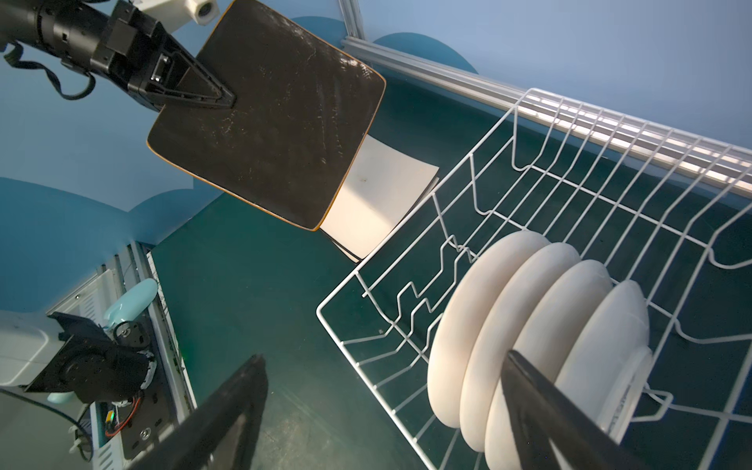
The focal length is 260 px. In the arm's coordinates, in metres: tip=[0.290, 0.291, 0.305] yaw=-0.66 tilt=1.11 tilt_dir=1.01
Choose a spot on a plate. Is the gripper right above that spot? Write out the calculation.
Plate: pixel (492, 270)
Spot straight below the gripper: (424, 403)
Offset right in the image ~ 0.074 m
Offset up in the image ~ 0.075 m
Image right, in the arm's axes = (cos(yaw), sin(yaw)) = (cos(-0.66), sin(-0.66)) = (0.790, -0.613)
Image up, in the arm's axes = (-sin(yaw), cos(yaw)) = (0.613, 0.790)
Move = offset right * image right + offset up * image up = 0.074 * (0.790, -0.613) + 0.075 * (0.613, 0.790) = (0.104, 0.014) m
Target = tip + move = (0.290, 0.291) + (0.104, 0.014) = (0.394, 0.305) m
Length of the move = sqrt(0.104**2 + 0.014**2) = 0.105 m
Lined up (within 0.02 m)? 0.105 >= 0.02, so no
